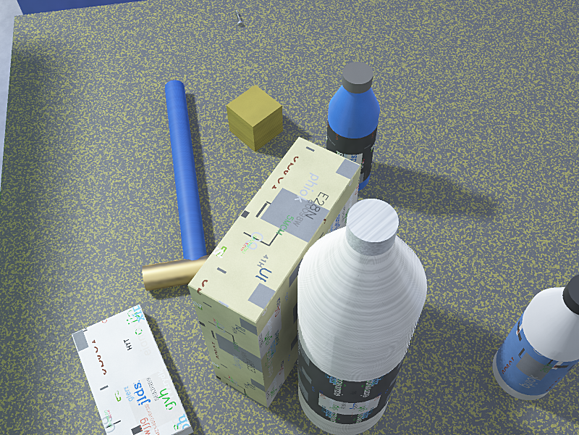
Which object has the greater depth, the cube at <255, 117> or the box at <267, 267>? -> The cube, I'd say.
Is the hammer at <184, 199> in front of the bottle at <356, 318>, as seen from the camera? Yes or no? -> No.
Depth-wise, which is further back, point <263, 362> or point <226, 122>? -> Point <226, 122> is deeper.
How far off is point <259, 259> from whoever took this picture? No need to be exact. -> That's 50 centimetres.
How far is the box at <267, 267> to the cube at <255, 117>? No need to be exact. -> About 32 centimetres, straight-line.
